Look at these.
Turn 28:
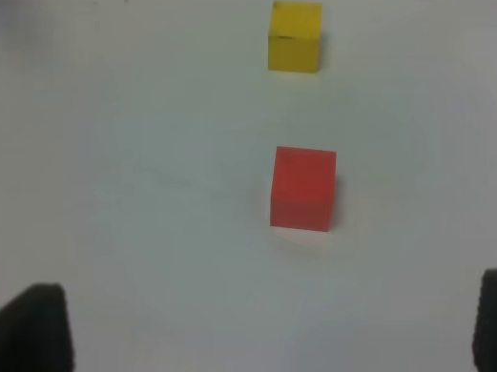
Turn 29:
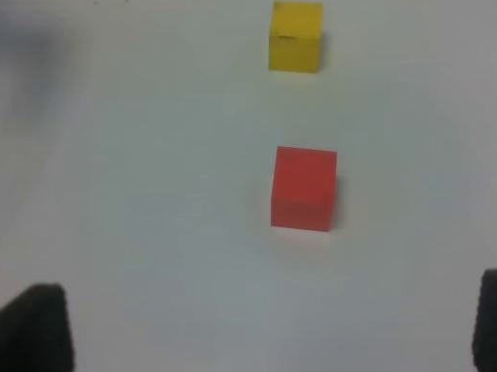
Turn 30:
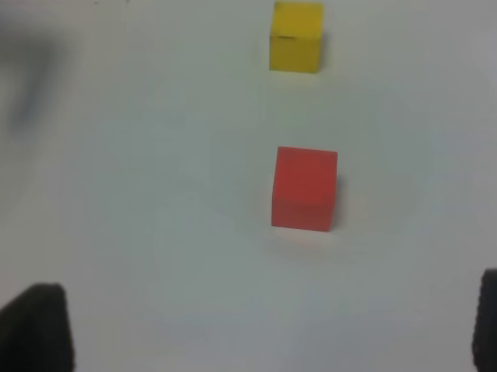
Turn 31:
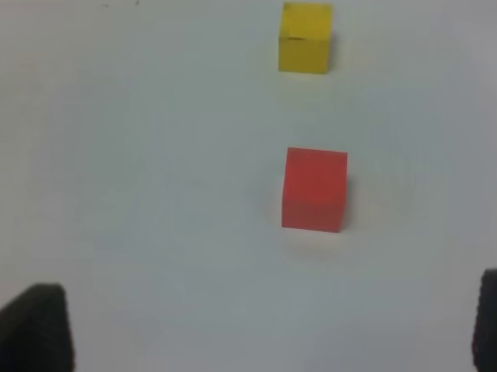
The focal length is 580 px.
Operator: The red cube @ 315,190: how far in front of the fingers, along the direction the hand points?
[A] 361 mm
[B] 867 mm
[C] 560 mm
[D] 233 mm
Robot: [D] 233 mm
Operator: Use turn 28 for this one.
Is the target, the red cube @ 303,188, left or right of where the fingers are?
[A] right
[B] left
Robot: [A] right
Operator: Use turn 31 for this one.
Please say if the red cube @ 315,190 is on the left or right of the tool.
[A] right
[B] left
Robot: [A] right
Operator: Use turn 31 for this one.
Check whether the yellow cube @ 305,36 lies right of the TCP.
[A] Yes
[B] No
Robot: [A] Yes
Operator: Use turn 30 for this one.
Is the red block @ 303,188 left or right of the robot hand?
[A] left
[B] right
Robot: [B] right
